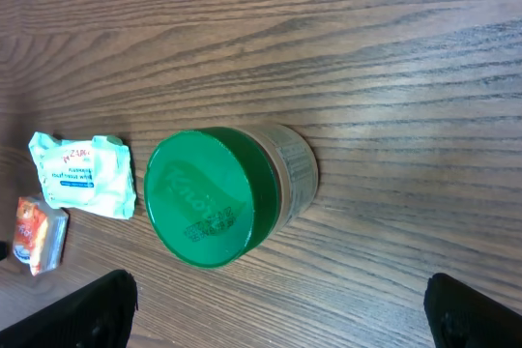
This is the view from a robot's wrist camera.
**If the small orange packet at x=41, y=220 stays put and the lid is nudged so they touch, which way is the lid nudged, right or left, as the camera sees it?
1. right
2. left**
2. left

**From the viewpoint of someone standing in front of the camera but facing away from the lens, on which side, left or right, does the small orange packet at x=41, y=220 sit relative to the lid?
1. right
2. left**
2. left

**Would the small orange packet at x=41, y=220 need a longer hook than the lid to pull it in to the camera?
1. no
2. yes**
2. yes

